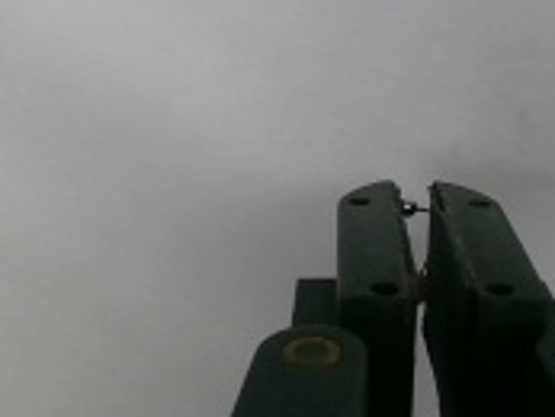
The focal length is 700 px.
Could you check if pixel 264,248 is closer to the camera than 8 centimeters? no
Not the pixel distance, the real one: how far is pixel 216,238 from pixel 341,229, in centimeters? Roughly is fine. 4 centimeters
Say the depth of pixel 203,303. (Unit: centimeters) Roughly is fine. 13 centimeters
Of pixel 216,238 and pixel 341,229, which lies nearer to the camera? pixel 341,229
Q: distance between pixel 65,40 and pixel 409,165, in centimeters? Roughly is fine. 6 centimeters
How far into the scene is pixel 65,40, counting from the camera, in centimeters? Roughly is fine. 12 centimeters
I need to know: is pixel 248,293 over 6 centimeters from the camera? yes
Let me know the depth of pixel 409,165. (Unit: centimeters) Roughly is fine. 12 centimeters
